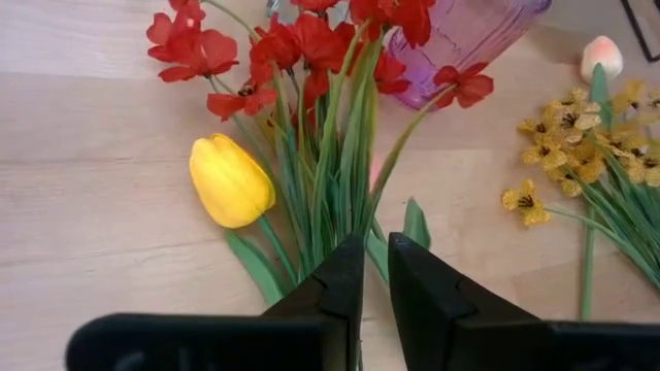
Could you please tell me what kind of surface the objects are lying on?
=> They are lying on a light wooden surface.
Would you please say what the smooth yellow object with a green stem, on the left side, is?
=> It is a yellow tulip, which looks artificial.
In the actual world, the vase at (464, 32) is how far from the yellow tulip at (232, 182)? Use cm. Reply in plain English.
=> It comes to 15.4 cm.
Please report how much more distance separates the camera from the vase at (464, 32) than from the surface at (133, 171). Use cm. Reply in plain English.
=> The vase at (464, 32) is 2.9 cm farther back.
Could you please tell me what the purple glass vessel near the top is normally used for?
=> Holding flowers
